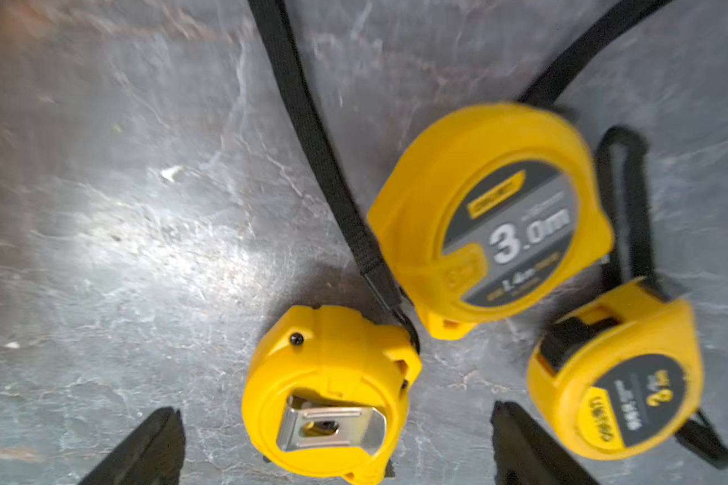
[request] How wide do my fingers need to spread to hold the small clip-backed yellow tape measure? (Unit: millimeters)
[reply] Approx. 56 mm
